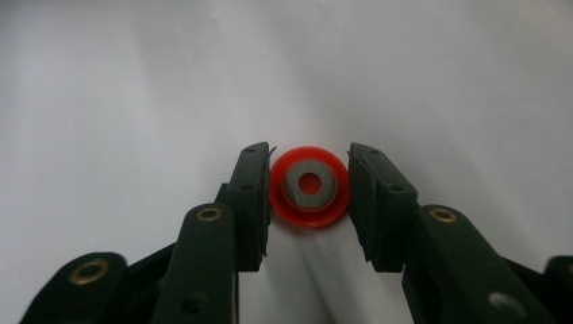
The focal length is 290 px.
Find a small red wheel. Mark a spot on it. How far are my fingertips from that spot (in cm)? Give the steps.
Where the fingertips would meet: at (309, 179), depth ≈ 11.2 cm
Small red wheel: at (308, 193), depth ≈ 9.1 cm
Forward = object depth - fingertip depth = 9.1 - 11.2 = -2.1 cm
Right of the fingertips ≈ -0.2 cm
Down from the fingertips ≈ 0.3 cm
Distance = sqrt(forward^2 + right^2 + down^2) = sqrt((-2.1)^2 + (-0.2)^2 + 0.3^2) = 2.1 cm
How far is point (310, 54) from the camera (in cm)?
13.5
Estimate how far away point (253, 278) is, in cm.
9.6
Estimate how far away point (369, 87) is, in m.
0.128
